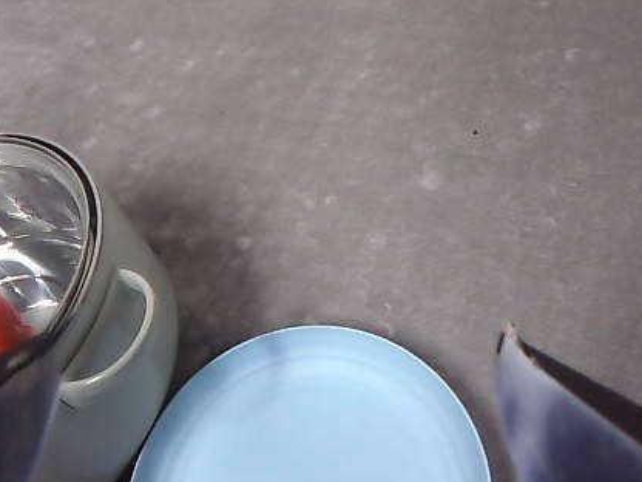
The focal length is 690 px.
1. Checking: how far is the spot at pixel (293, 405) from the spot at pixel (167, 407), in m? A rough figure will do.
0.08 m.
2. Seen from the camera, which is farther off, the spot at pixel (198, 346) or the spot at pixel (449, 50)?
The spot at pixel (449, 50).
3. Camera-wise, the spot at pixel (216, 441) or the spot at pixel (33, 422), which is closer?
The spot at pixel (33, 422).
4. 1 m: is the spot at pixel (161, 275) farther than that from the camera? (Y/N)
N.
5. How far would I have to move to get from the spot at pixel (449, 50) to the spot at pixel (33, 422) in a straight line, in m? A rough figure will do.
0.55 m.
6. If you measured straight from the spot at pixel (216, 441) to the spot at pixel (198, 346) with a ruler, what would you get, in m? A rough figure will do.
0.07 m.
